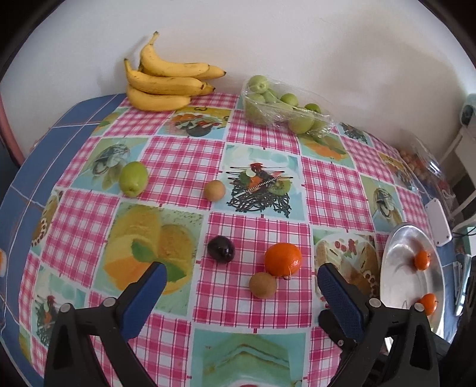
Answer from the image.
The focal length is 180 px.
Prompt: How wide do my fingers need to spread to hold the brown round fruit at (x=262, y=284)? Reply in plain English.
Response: I'd estimate 1.0in.

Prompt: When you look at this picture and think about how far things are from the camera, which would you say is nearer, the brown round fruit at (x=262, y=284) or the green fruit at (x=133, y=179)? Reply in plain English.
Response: It's the brown round fruit.

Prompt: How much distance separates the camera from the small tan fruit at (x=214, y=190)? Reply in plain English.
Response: Roughly 7.9in.

